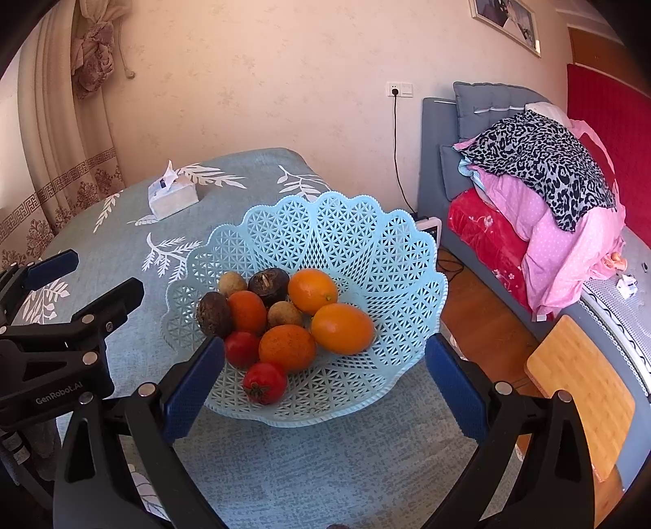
nearer item, the surface at [317, 451] vs the surface at [344, 379]: The surface at [317, 451].
viewer distance to the surface at [337, 96]: 1.06 m.
distance camera to the surface at [455, 175]: 1.19 m.
the surface at [296, 142] depth (from camera): 1.15 m.
camera depth of the surface at [284, 422]: 0.10 m.
distance camera to the surface at [454, 360]: 0.08 m.
the surface at [284, 422] ↔ the surface at [317, 451] distance: 0.04 m.
